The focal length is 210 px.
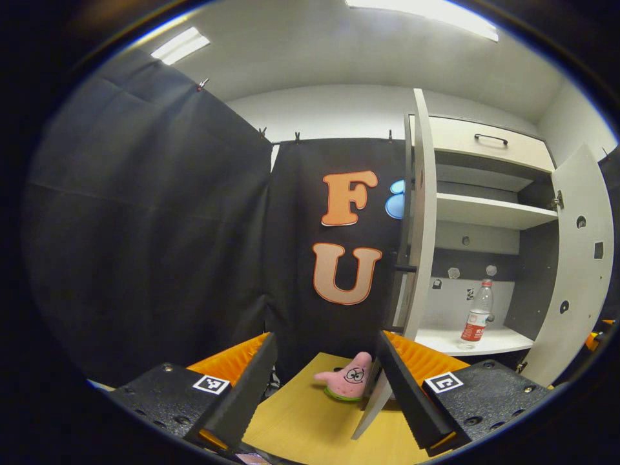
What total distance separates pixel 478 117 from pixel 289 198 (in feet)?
7.99

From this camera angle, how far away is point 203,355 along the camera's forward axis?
0.59 meters

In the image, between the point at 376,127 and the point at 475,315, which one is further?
the point at 376,127

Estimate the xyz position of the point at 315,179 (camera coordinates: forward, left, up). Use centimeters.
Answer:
(105.1, -2.5, 31.4)

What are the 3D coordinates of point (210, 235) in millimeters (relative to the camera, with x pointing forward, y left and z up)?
(729, 382, -11)

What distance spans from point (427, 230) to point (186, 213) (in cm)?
70.6

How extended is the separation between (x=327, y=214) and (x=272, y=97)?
2.49 metres

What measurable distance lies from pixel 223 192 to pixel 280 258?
43.8cm

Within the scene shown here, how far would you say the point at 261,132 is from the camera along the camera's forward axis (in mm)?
1104

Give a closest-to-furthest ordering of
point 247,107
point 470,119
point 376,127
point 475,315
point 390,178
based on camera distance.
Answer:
point 475,315
point 470,119
point 390,178
point 376,127
point 247,107

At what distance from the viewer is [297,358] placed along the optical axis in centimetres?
89.5

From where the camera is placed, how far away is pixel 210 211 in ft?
2.40

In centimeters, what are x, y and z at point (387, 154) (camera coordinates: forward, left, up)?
(95.4, -39.8, 46.6)

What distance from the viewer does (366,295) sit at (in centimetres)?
82.1

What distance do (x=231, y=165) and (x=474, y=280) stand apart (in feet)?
3.69

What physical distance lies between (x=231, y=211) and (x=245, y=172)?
0.25 m

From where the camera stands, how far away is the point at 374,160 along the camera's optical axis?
0.97m

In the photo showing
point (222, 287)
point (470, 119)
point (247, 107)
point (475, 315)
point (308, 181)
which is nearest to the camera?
point (475, 315)

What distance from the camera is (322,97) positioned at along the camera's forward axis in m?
2.00

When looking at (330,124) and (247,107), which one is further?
(247,107)

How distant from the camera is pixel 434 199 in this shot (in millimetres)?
220

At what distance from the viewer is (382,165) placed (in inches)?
36.98

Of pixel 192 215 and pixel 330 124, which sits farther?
pixel 330 124
